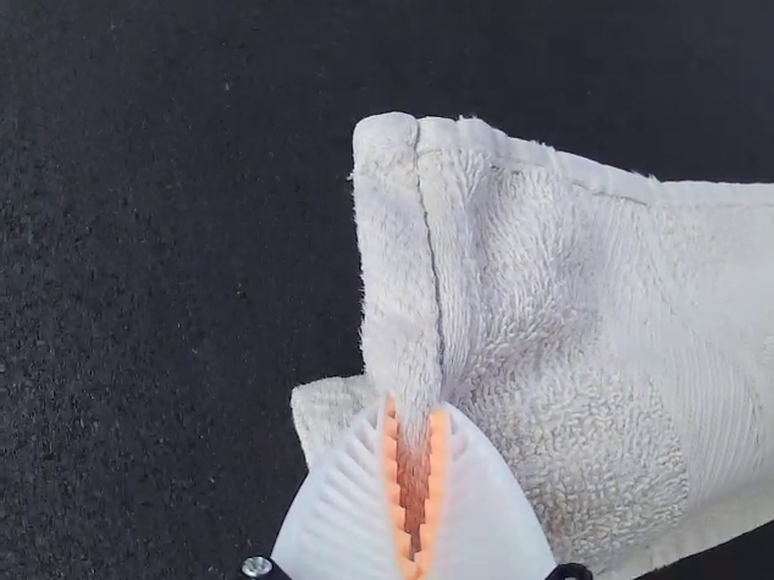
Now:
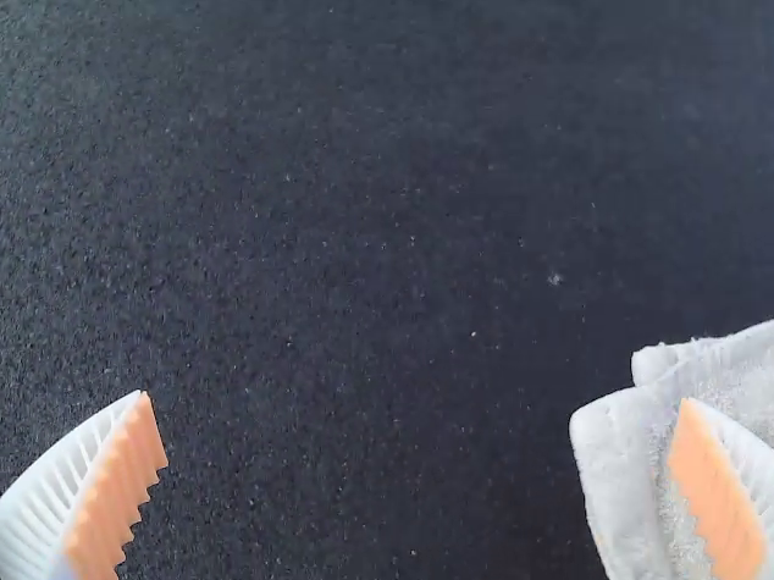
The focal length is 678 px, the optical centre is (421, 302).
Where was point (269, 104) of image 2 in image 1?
out of view
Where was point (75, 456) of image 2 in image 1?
on the gripper
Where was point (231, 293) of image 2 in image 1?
[167, 233]
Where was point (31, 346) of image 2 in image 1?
out of view
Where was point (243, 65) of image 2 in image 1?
out of view
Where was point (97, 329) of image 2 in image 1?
[22, 294]
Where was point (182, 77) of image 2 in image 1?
out of view
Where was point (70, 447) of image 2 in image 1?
on the gripper
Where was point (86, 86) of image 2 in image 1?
out of view
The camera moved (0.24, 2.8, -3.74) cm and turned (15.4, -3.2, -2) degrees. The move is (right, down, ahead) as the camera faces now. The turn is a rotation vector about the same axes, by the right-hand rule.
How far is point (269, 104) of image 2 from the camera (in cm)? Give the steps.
Same point in image 1: out of view, so can't triangulate
Depth ~ 23.6 cm
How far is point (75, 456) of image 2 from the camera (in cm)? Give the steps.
Same point in image 1: it moves with the camera, so can't triangulate
Depth ~ 9.8 cm
